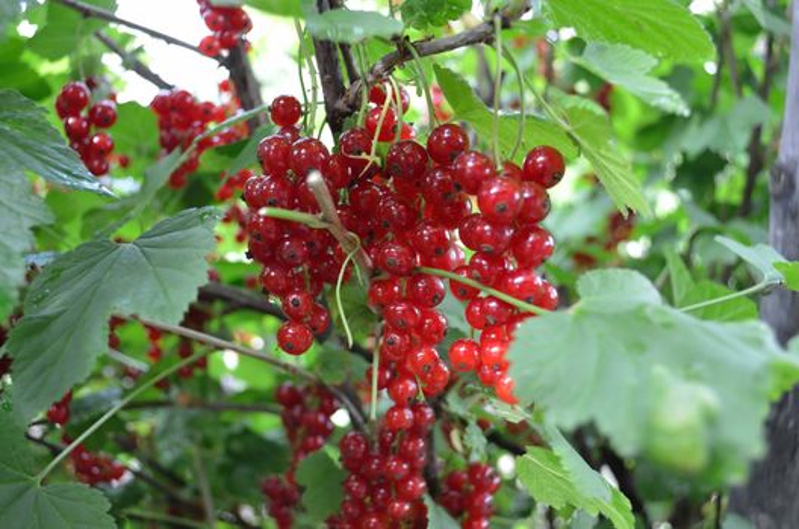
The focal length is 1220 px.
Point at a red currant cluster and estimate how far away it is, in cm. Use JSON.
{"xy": [292, 241], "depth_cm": 30.7}
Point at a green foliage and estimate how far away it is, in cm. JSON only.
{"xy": [102, 296], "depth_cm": 30.3}
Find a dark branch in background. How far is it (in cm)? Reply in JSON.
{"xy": [258, 307], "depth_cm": 42.4}
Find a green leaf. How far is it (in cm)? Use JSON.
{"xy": [654, 383], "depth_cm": 24.1}
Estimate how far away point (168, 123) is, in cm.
44.4
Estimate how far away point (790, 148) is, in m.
0.396
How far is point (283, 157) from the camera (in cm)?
30.9
